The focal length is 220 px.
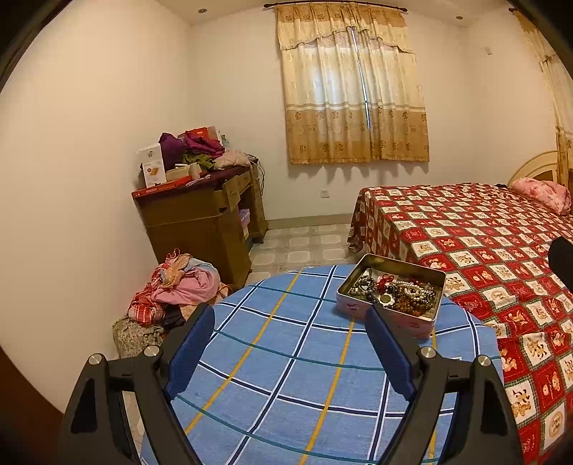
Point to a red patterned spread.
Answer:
[484, 233]

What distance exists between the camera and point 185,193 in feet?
3.689

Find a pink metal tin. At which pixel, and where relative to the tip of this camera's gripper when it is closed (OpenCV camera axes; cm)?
(415, 324), offset (21.3, 9.5, 17.8)

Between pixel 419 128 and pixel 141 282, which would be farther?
pixel 419 128

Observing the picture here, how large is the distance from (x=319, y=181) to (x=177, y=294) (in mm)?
1732

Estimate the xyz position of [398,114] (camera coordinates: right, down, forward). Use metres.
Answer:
(1.102, -1.327, 1.715)

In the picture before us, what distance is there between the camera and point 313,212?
2.362 m

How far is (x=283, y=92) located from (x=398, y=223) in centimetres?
180.9

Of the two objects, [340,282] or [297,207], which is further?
[297,207]

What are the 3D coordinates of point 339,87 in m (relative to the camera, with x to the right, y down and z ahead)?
(0.492, -1.541, 1.684)

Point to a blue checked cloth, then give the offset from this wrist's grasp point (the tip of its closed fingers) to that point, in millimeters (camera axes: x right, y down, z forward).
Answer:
(287, 376), offset (-3, 168, 172)

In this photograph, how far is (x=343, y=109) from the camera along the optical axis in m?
1.782

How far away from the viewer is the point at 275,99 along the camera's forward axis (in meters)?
1.825

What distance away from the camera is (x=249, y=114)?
190.6 cm

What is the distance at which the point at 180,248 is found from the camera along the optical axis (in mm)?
1291

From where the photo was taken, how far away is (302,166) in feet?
7.022

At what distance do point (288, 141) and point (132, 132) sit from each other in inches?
56.30

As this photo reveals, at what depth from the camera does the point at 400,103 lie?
1.661 meters

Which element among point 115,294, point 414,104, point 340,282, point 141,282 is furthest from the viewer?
point 414,104

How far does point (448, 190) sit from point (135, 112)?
2.194 m
